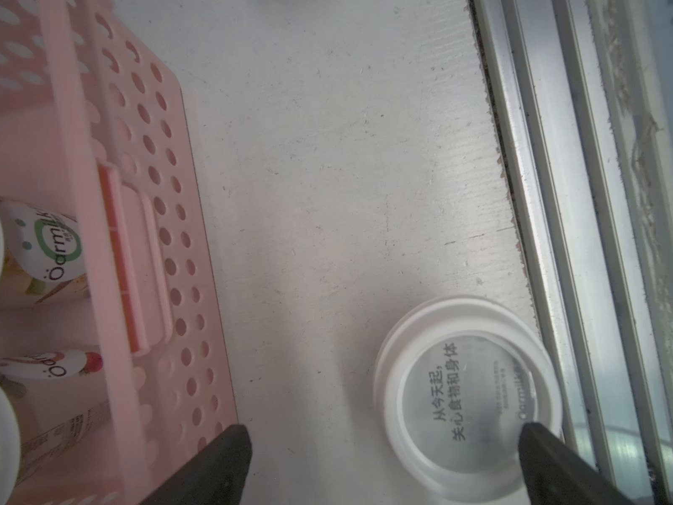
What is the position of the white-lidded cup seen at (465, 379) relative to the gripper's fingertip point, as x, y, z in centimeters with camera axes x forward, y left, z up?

(1.3, -3.6, 1.1)

